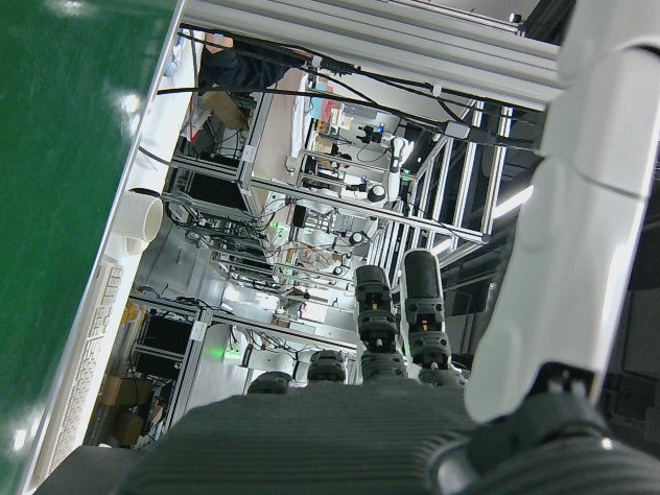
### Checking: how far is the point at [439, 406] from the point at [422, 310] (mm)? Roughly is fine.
127

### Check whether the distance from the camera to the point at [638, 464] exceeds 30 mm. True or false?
True.

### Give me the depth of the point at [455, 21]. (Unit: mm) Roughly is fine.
515

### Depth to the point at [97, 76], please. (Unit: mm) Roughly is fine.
254

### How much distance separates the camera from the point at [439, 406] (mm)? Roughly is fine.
95

